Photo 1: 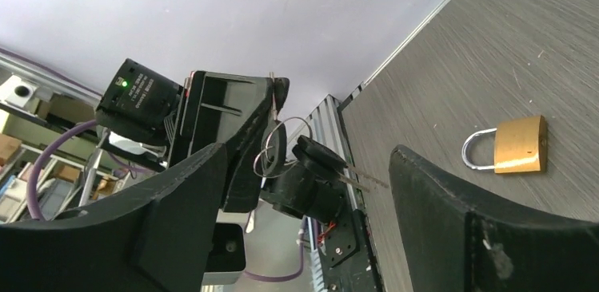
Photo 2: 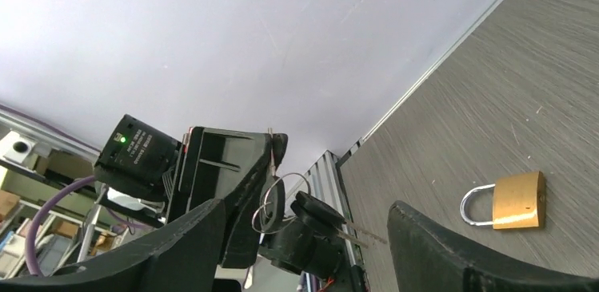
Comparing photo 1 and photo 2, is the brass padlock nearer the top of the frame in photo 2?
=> no
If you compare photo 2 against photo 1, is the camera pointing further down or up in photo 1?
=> down
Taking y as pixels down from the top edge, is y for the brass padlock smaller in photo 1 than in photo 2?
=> yes
